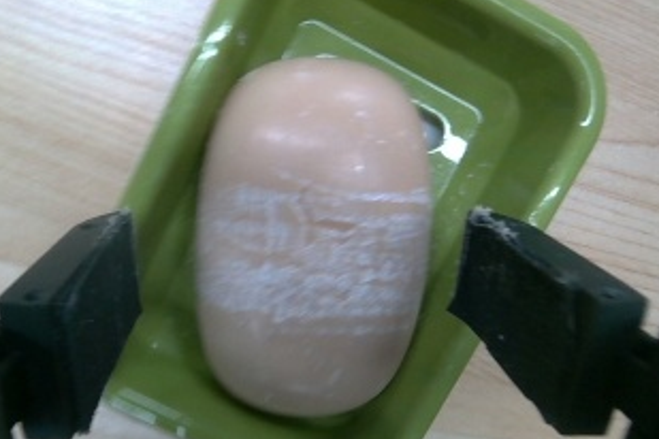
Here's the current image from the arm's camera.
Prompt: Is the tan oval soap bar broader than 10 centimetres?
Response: no

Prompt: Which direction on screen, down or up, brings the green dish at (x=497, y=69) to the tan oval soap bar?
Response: down

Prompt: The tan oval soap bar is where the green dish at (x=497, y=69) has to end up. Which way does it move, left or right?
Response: left

